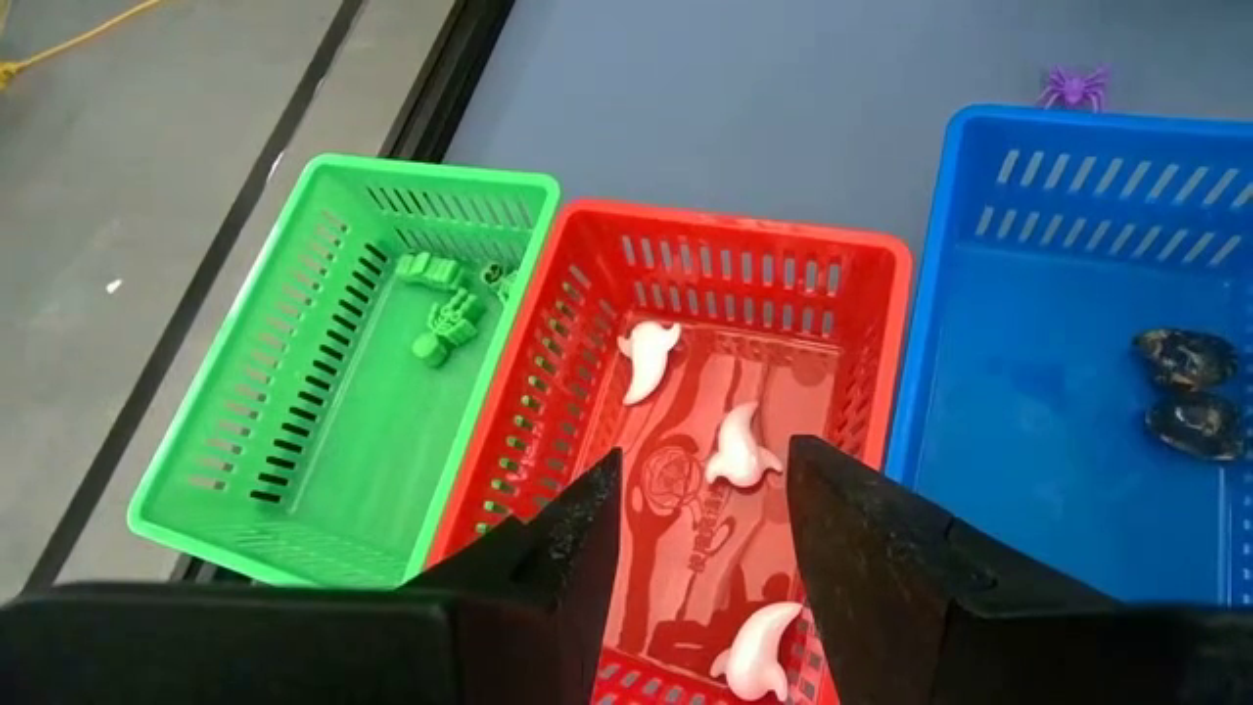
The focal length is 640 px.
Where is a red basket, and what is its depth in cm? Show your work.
Location: (786, 292)
Endpoints: (605, 641), (760, 222)
Size in pixels = sqrt((760 - 605)^2 + (641 - 222)^2) = 447 px
True size ≈ 14.6 cm
Distance = focal length * true size / size in pixels = 640 * 14.6 / 447 = 20.9 cm
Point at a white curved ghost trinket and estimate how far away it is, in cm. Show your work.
Location: (650, 343)
Endpoints: (649, 322), (649, 394)
Size in pixels = 394 - 322 = 72 px
True size ≈ 2.8 cm
Distance = focal length * true size / size in pixels = 640 * 2.8 / 72 = 24.9 cm
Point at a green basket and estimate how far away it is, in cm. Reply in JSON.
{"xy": [298, 480], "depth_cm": 25.6}
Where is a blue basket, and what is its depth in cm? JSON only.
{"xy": [1089, 235], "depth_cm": 21.3}
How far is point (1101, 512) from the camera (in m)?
0.193
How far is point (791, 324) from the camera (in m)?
0.227
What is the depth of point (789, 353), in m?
0.232
